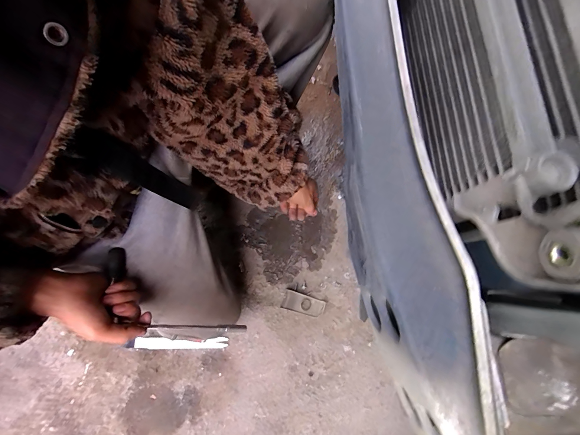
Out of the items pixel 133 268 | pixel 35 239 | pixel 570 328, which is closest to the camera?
pixel 570 328

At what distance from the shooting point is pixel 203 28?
0.23 meters

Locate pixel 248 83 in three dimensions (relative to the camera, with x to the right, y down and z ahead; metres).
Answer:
(-0.045, -0.146, 0.316)

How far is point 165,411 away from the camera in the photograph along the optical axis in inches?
25.56

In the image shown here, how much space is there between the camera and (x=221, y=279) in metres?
0.58

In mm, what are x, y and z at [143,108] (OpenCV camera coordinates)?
(-164, -121, 323)

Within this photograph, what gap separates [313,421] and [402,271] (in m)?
0.61

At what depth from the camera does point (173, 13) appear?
8.37 inches

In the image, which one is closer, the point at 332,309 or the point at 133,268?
the point at 133,268

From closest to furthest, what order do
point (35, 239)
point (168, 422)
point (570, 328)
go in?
point (570, 328) < point (35, 239) < point (168, 422)

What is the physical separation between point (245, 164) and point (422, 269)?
283 millimetres

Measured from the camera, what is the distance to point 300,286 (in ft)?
2.35

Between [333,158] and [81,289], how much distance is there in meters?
0.63

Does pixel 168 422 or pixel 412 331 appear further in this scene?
pixel 168 422

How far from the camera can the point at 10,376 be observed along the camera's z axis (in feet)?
2.15

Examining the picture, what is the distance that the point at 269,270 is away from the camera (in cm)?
73.0

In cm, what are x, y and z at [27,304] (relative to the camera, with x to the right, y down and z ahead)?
(-31.6, 10.4, 34.9)

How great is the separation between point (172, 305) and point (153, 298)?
3.9 cm

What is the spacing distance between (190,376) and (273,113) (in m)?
0.61

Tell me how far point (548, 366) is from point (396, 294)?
10.5cm

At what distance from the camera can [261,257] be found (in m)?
0.74

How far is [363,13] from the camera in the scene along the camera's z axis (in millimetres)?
248
